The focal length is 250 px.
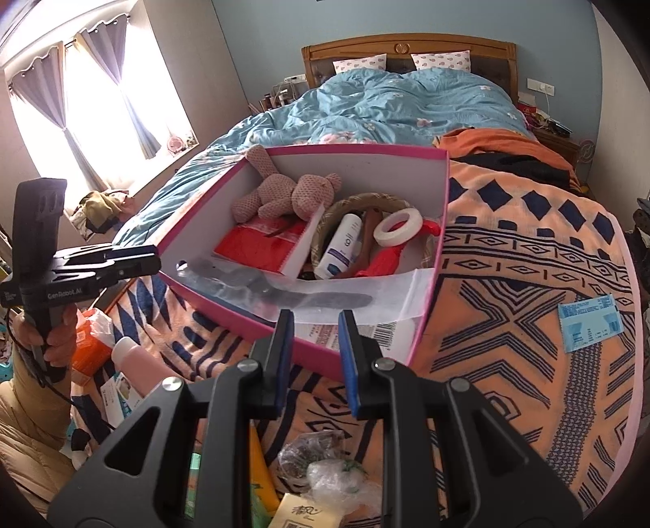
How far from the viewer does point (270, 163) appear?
356 mm

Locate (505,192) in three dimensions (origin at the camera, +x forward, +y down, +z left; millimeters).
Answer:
(312, -101, -312)

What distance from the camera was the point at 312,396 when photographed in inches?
7.88

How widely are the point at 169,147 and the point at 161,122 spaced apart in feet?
0.96

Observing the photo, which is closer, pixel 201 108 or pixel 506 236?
pixel 506 236

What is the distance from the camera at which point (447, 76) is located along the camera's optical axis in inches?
41.85

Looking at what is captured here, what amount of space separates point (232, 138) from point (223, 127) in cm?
141.9

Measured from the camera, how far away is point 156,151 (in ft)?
6.62

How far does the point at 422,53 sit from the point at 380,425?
204.8cm

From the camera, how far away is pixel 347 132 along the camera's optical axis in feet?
2.65

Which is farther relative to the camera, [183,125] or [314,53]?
[183,125]

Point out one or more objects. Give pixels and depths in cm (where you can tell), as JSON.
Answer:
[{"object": "orange pack", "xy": [89, 349]}, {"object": "pink bottle", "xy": [134, 366], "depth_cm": 21.1}, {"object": "bagged watch", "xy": [260, 284], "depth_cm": 24.5}, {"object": "crumpled plastic bag", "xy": [325, 463], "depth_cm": 14.7}, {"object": "white bottle", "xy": [341, 244], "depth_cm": 27.6}, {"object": "blue packet", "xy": [589, 325]}]

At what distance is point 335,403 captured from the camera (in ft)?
0.62

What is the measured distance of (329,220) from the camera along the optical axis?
0.31 meters

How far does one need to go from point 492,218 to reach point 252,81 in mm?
2878

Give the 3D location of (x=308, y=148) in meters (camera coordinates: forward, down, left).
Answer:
(0.323, -0.146, 0.009)

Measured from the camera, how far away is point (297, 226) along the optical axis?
0.33 meters

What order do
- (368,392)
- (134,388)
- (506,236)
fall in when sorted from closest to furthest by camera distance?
(368,392), (134,388), (506,236)
